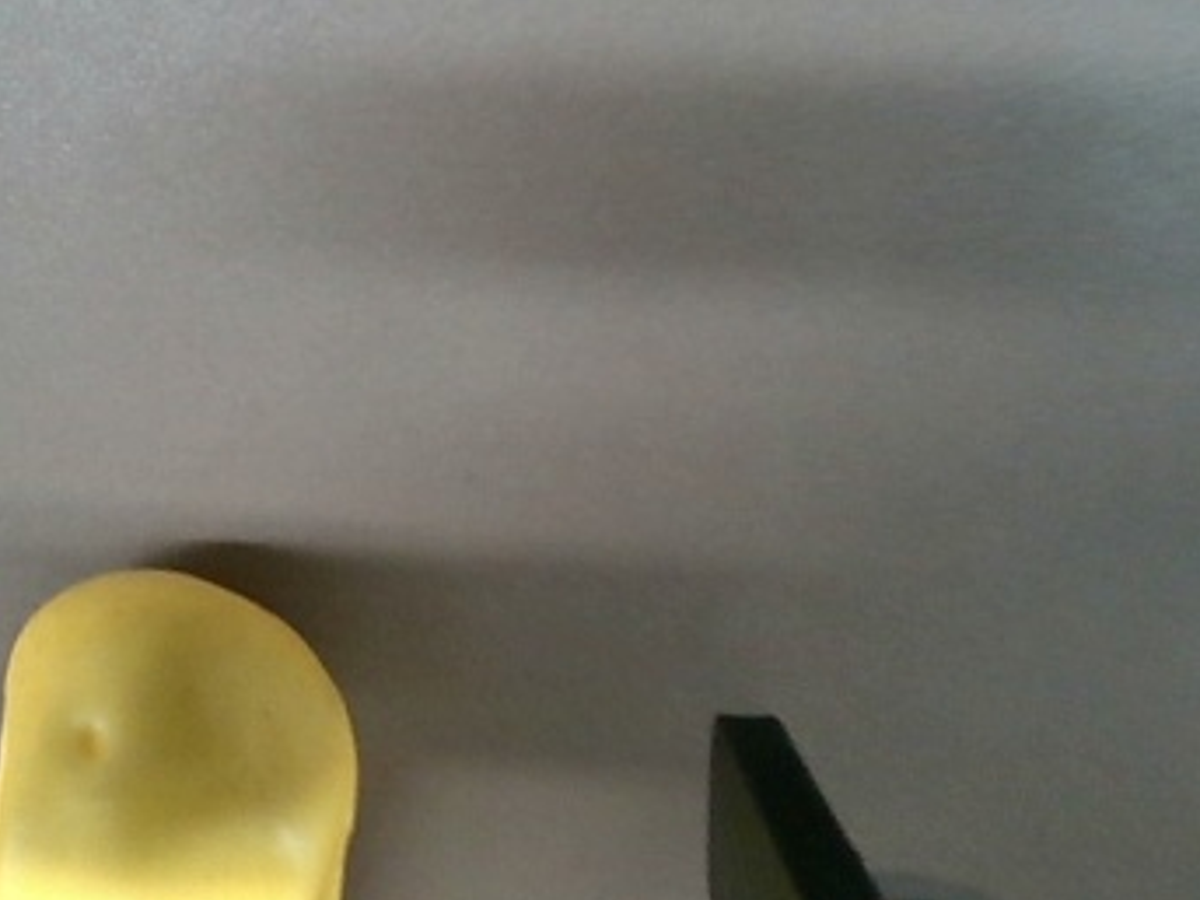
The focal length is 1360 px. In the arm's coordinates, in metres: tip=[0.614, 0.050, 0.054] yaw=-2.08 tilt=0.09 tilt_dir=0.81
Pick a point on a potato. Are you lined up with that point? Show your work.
Potato: at (145, 852)
Going straight down, the gripper lands at: (338, 734)
Offset right in the image: about -0.021 m
Offset up in the image: about -0.007 m
Image right, in the arm's axes = (cos(yaw), sin(yaw)) = (cos(-2.08), sin(-2.08)) = (-0.487, -0.873)
Image up, in the arm's axes = (-sin(yaw), cos(yaw)) = (0.873, -0.487)
Move = offset right * image right + offset up * image up = -0.021 * (-0.487, -0.873) + (-0.007) * (0.873, -0.487) = (0.004, 0.022) m
Target = tip + move = (0.614, 0.050) + (0.004, 0.022) = (0.618, 0.072) m
Length of the move = sqrt(0.004^2 + 0.022^2) = 0.022 m
Lined up (within 0.02 m)? 0.022 >= 0.02, so no
